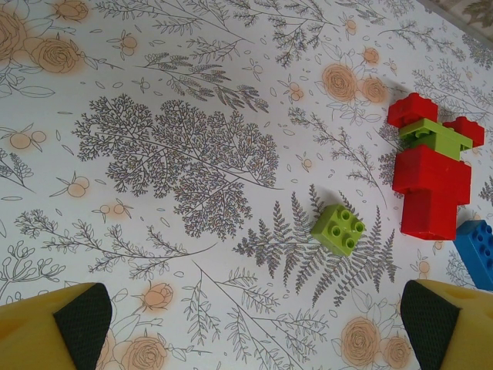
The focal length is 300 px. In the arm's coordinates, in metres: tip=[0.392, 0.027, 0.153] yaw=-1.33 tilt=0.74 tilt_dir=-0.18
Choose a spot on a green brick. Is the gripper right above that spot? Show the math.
Green brick: pixel (339, 228)
Going straight down, the gripper lands at: (190, 270)
Error right in the image ~ 0.115 m
Error up in the image ~ 0.028 m
Image right, in the arm's axes = (cos(yaw), sin(yaw)) = (cos(-1.33), sin(-1.33)) = (0.238, -0.971)
Image up, in the arm's axes = (-sin(yaw), cos(yaw)) = (0.971, 0.238)
Move = error right * image right + error up * image up = 0.115 * (0.238, -0.971) + 0.028 * (0.971, 0.238) = (0.055, -0.105) m
Goal = tip + move = (0.392, 0.027) + (0.055, -0.105) = (0.447, -0.078) m
Distance to move = sqrt(0.055**2 + (-0.105)**2) = 0.119 m
Lined up (within 0.02 m)? 0.119 >= 0.02, so no
